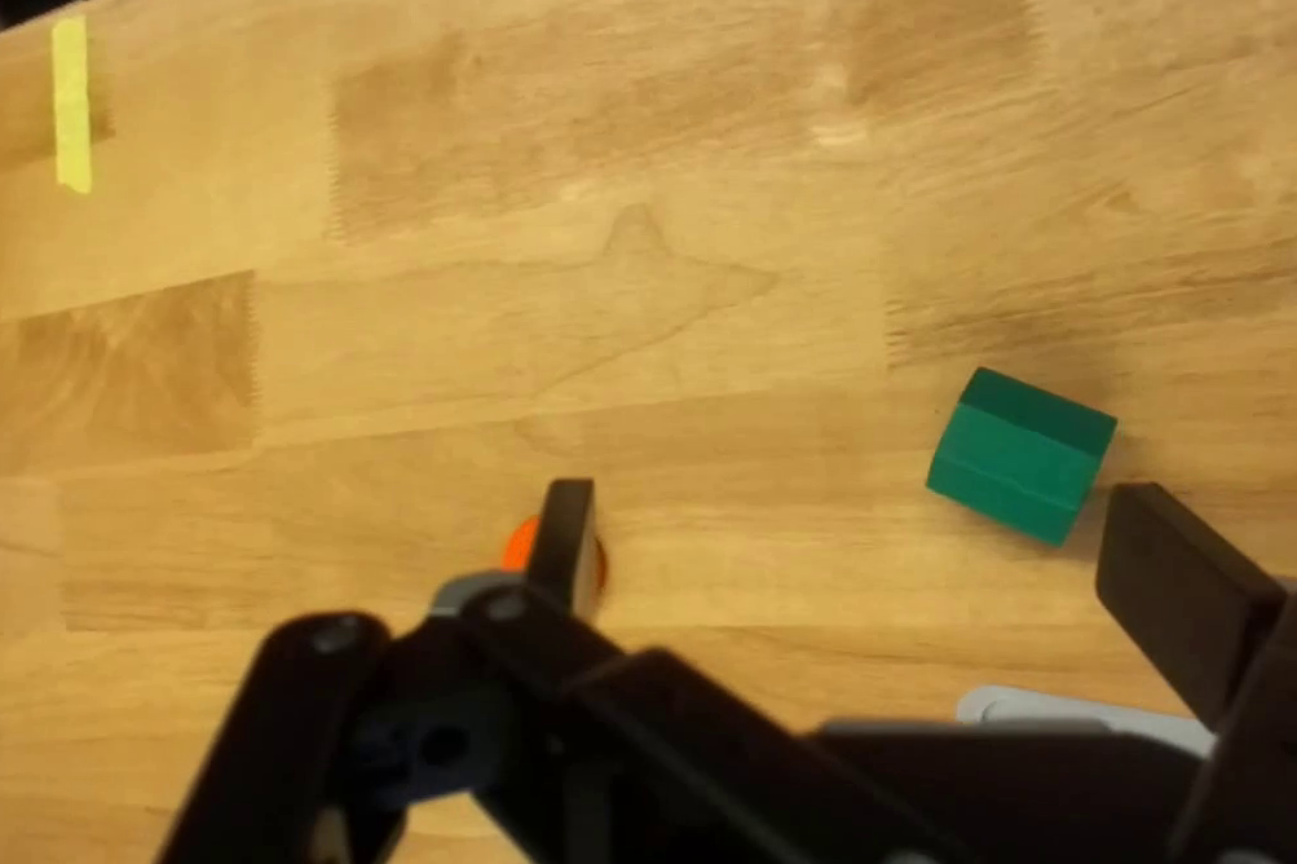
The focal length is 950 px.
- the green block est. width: 3.9 centimetres
